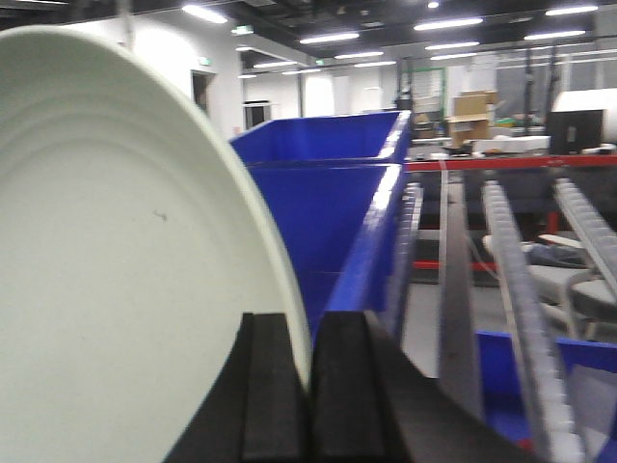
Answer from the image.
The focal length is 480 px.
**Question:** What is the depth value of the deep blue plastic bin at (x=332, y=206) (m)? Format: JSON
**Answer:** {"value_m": 0.697}

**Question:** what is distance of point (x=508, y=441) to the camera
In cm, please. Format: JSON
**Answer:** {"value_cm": 7.3}

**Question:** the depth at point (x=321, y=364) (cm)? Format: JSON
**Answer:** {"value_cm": 9.7}

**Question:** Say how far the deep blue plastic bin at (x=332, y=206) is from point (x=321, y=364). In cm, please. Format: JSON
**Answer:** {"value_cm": 60.3}

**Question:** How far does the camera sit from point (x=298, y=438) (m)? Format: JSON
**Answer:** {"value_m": 0.076}

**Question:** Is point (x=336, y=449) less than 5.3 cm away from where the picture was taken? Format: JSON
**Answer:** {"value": false}

